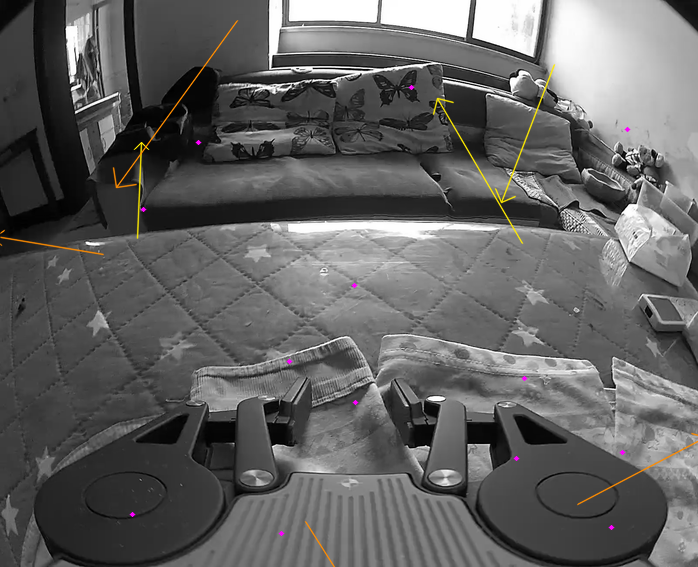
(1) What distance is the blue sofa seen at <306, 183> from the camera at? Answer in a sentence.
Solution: From the look of it, the blue sofa seen at <306, 183> is 1.06 m from the camera.
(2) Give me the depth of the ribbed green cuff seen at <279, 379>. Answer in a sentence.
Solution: The distance from the camera to the ribbed green cuff seen at <279, 379> is 0.18 m.
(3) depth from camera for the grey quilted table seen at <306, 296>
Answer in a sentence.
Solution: The camera depth at the grey quilted table seen at <306, 296> is 0.23 m.
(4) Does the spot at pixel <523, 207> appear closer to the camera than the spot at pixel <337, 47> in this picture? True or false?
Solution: True.
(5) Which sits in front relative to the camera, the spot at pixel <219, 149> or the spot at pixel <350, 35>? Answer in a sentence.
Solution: Of the spot at pixel <219, 149> and the spot at pixel <350, 35>, the shallower in depth is the spot at pixel <219, 149>.
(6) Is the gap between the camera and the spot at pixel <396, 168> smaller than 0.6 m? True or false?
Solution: False.
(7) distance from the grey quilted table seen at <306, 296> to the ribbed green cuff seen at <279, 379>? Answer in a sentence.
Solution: The distance separating the grey quilted table seen at <306, 296> and the ribbed green cuff seen at <279, 379> is roughly 0.07 m.
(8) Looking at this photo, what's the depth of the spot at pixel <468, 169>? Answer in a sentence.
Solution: The spot at pixel <468, 169> has a depth from the camera of 1.30 m.
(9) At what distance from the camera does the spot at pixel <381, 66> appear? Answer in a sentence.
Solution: The camera depth at the spot at pixel <381, 66> is 1.58 m.
